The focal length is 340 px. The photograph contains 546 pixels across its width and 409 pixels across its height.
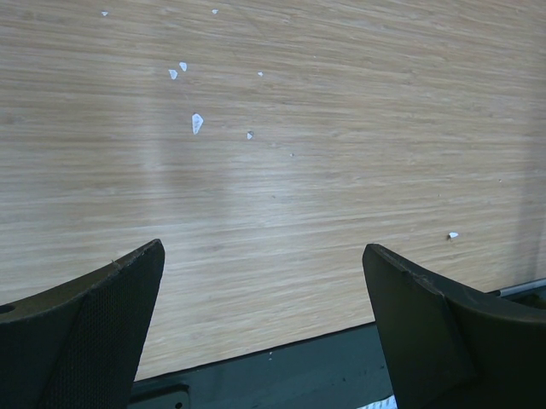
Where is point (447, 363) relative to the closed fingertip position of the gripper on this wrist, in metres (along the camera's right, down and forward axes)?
(0.046, 0.021, -0.068)

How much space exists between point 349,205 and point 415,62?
0.555ft

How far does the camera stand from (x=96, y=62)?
0.787 ft

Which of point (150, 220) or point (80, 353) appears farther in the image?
point (150, 220)

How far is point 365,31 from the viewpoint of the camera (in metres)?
0.324

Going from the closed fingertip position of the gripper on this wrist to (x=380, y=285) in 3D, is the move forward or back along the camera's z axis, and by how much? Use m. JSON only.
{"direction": "back", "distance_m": 0.022}

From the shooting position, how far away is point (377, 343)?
1.309 ft

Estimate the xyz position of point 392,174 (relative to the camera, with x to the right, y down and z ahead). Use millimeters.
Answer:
(130, -35, 368)

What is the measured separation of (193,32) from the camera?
0.262 metres

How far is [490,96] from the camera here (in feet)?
1.346

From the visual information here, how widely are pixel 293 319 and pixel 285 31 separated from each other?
277 millimetres

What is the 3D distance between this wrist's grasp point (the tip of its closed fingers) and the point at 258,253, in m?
0.172

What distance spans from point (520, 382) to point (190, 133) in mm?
259

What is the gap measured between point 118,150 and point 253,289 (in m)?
0.172

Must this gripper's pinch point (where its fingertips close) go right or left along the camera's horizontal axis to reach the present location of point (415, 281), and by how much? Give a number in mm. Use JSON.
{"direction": "right", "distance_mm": 45}

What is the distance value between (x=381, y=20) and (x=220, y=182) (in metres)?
0.228

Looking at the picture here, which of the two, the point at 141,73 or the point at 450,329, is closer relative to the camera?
the point at 450,329

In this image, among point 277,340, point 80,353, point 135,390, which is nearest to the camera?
point 80,353

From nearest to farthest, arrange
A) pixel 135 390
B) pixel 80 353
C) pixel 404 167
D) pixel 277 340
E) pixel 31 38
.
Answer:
pixel 80 353 → pixel 31 38 → pixel 135 390 → pixel 277 340 → pixel 404 167

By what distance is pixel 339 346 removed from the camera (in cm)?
37.7

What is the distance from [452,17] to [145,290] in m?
0.420

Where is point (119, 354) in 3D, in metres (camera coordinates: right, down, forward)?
(-0.047, 0.045, 0.101)

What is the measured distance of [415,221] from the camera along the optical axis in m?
0.395

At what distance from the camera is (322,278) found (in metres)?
0.354

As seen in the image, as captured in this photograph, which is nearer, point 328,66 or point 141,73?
point 141,73

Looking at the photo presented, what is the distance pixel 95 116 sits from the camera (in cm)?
24.6

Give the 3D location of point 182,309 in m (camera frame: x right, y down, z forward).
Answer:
(-0.081, 0.092, 0.298)
